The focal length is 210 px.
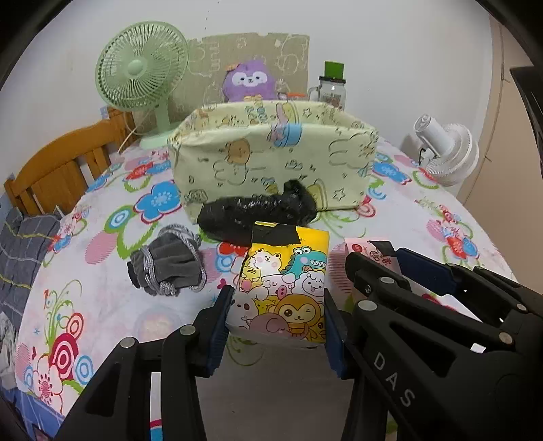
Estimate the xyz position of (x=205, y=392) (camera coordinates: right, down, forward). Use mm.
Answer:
(-46, 104, 105)

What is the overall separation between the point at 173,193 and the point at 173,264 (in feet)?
0.531

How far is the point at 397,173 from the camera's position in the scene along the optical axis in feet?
1.039

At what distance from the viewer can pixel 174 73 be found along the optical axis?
29.8cm

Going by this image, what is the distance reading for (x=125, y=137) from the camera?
48.2 cm

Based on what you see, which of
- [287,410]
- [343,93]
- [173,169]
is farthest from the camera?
[343,93]

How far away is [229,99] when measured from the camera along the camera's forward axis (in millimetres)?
451

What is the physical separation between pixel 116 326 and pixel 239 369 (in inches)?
4.53

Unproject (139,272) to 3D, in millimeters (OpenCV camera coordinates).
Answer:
(-100, 26, 131)

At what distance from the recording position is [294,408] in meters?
0.099

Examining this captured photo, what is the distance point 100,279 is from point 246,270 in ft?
0.591

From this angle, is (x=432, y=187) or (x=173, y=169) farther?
(x=432, y=187)

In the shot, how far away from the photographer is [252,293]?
10.5 centimetres

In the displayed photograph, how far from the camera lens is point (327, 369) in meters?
0.118

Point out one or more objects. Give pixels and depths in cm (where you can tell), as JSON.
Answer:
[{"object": "pink wipes packet", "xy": [364, 252]}, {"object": "flower-printed tablecloth", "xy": [424, 217], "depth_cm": 23.2}, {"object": "pale green fabric box", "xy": [271, 159], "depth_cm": 17.5}, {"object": "yellow tissue pack", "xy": [283, 288], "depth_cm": 10.6}, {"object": "crumpled grey drawstring pouch", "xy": [169, 264], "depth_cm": 14.0}]

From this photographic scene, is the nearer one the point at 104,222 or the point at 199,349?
the point at 199,349

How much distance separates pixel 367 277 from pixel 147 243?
0.212 m

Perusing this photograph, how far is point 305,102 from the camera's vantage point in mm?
267
